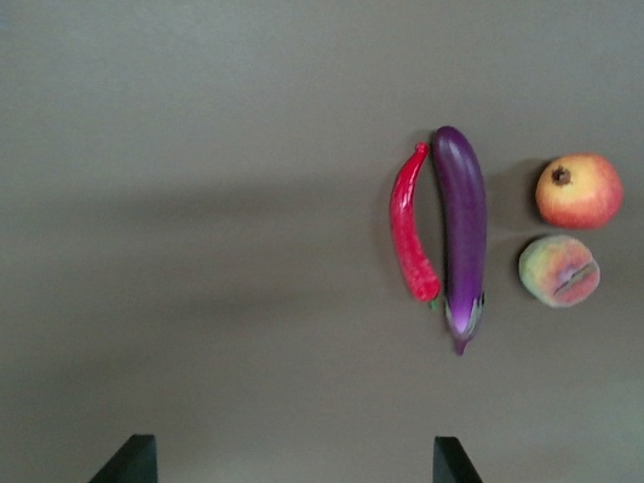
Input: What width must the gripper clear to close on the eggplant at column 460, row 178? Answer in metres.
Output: The eggplant at column 460, row 178: about 0.040m.
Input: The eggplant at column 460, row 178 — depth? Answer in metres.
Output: Approximately 0.445m.
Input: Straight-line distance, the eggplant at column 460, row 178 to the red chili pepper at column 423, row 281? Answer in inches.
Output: approx 4.3in
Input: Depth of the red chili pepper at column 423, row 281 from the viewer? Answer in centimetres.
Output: About 48.4cm.
